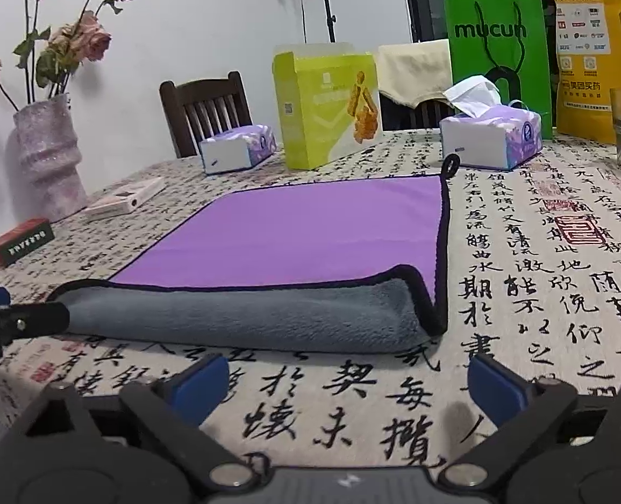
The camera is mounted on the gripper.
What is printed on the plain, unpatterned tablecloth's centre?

The tablecloth is not plain; it is covered with Chinese calligraphy.

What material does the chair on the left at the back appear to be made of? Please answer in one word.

Wood

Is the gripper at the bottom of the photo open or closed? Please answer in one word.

Open

Tell me the distance between the camera and the table at (592, 295). Use mm. Reply in plain English.

It's roughly 194 millimeters from the lens.

So how much further back is pixel (140, 173) than pixel (310, 162), then? Use mm. Reply in plain English.

Pixel (140, 173) sits 393 millimeters further back.

Does the camera see pixel (247, 355) from a shorter distance than pixel (424, 371)? (yes/no)

no

Give me the range from the camera to pixel (301, 63). Use mm. Reply in plain English.

Somewhere near 535 millimeters.

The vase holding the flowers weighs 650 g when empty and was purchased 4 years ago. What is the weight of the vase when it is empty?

650 g

